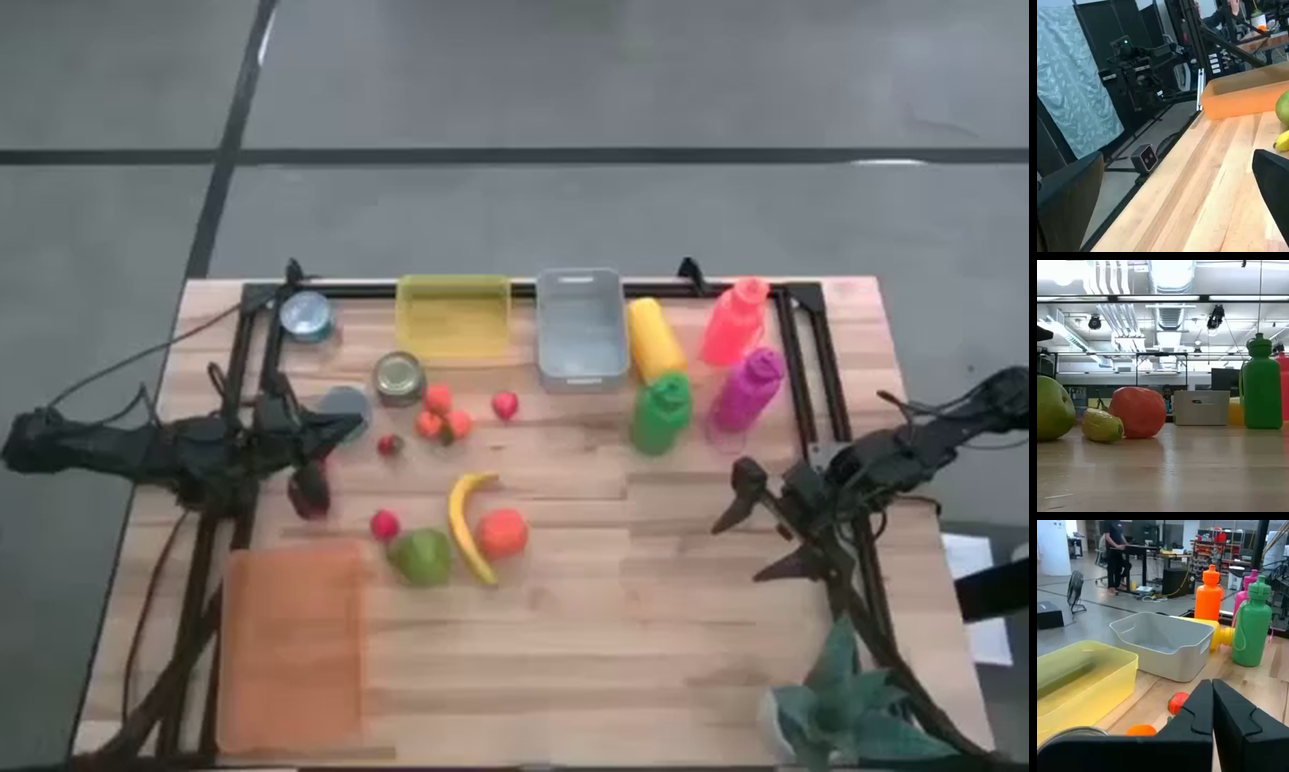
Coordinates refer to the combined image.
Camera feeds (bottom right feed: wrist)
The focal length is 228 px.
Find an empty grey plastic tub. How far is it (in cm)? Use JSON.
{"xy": [1165, 646], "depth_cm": 56.5}
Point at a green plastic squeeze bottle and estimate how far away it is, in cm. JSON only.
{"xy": [1252, 625], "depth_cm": 47.4}
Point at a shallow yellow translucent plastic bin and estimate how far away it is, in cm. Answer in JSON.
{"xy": [1049, 688], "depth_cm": 36.3}
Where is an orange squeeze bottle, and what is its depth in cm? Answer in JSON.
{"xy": [1209, 595], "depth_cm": 62.8}
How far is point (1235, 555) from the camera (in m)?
4.404
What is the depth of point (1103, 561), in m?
4.399
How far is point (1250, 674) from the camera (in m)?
0.484
